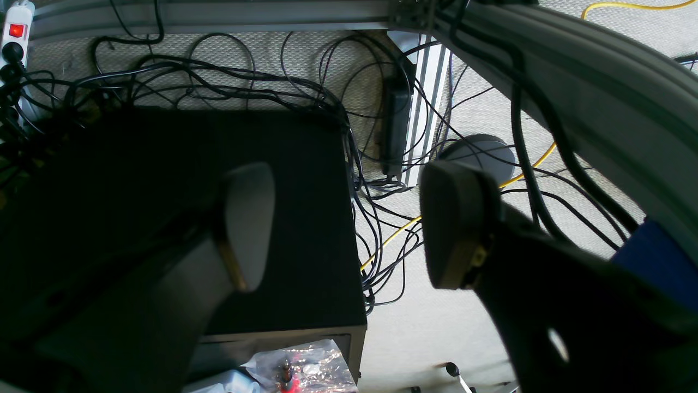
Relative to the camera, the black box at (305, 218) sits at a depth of 40.0cm.
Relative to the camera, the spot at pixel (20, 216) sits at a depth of 36.7cm.
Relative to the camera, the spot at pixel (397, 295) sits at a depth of 93.2cm.
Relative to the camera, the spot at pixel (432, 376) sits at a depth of 127.6cm.
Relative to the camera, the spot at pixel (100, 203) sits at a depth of 39.2cm.
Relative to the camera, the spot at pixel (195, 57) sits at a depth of 55.0cm.
